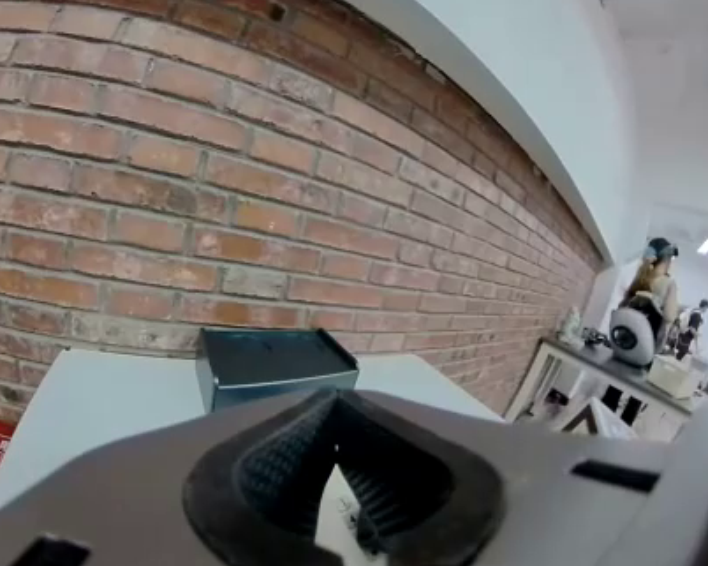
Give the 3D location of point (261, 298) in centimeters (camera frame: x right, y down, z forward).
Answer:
(-16.9, 3.1, 47.0)

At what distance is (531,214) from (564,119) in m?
0.378

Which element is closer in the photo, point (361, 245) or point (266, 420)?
point (266, 420)

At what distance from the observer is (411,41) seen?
0.389 meters

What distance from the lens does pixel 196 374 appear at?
405 mm

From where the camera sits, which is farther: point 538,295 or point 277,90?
point 538,295

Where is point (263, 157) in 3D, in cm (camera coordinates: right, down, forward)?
(-14.8, -20.4, 39.0)

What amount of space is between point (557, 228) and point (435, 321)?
3.011 ft

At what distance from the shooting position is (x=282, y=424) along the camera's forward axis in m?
0.075

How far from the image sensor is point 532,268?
1070 mm

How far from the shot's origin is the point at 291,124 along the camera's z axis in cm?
39.3

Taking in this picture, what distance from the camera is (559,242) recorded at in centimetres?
119.0

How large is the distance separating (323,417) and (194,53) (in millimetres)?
489

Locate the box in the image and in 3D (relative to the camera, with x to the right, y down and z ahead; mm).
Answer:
(275, 362), at (-122, 127, 403)

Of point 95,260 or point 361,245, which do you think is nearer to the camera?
point 95,260

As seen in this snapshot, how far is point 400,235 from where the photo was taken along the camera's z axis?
23.44 inches

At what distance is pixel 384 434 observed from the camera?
0.253 feet

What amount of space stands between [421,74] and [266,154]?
15.76 inches
